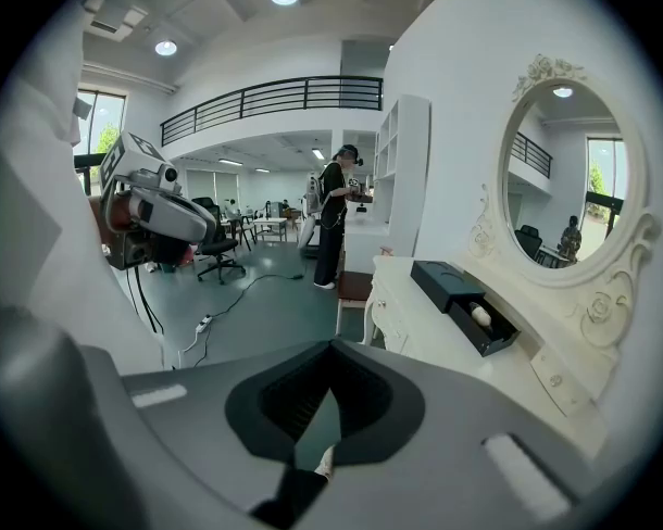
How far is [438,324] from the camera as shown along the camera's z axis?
0.421 m

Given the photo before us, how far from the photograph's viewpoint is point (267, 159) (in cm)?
467.5

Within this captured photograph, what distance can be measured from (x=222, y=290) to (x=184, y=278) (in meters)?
0.999

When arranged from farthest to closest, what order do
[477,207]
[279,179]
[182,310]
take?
[279,179] > [182,310] > [477,207]

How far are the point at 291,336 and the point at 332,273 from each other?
0.910 metres

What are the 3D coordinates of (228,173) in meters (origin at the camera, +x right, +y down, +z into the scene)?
(-3.687, -3.300, 4.917)

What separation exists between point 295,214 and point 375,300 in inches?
190.45

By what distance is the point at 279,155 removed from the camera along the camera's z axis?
4620mm

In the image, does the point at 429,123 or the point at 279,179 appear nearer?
the point at 429,123

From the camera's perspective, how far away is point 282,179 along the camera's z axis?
5052 millimetres

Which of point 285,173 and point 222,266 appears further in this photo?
point 285,173

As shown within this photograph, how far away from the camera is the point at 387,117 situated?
146.7cm

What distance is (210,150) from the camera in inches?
144.62

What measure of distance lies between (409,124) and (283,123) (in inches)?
135.12

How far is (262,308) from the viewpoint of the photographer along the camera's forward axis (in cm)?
170.3

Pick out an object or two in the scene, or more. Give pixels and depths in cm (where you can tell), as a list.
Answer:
- oval mirror [565,185]
- person [335,213]: 178.1 cm

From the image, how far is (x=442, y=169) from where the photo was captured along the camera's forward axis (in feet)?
3.030

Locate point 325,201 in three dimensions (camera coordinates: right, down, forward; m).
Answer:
(-0.066, -0.702, 1.749)
